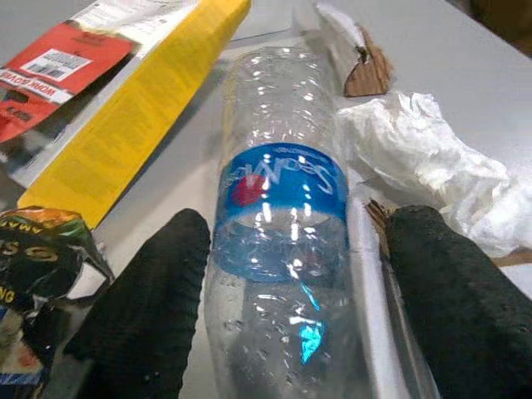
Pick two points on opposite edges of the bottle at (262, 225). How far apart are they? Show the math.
Physical size ≈ 3.6 cm
Endpoints: (214, 230), (344, 219)
Size in pixels = √((344 − 214)² + (230 − 219)²) = 130 px
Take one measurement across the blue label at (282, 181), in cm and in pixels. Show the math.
Physical size ≈ 3.9 cm
Endpoints: (220, 183), (345, 181)
Size in pixels = √((345 − 220)² + (183 − 181)²) = 125 px
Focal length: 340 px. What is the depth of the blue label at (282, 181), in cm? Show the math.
Depth = focal length × physical size ÷ size in pixels = 340 × 3.9 ÷ 125 = 10.6 cm
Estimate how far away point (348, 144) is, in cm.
15.3
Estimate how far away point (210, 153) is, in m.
0.182
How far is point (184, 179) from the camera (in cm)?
17.1
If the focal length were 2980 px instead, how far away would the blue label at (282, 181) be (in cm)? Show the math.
Depth = focal length × physical size ÷ size in pixels = 2980 × 3.9 ÷ 125 = 93.0 cm
